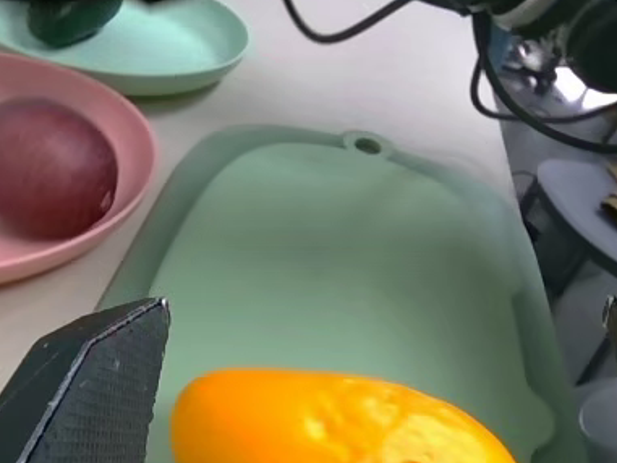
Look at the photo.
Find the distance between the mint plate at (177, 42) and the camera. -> 49.2 centimeters
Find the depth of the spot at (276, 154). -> 38.8 centimeters
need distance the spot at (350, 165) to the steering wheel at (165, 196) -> I can't tell, because I don't see any steering wheel.
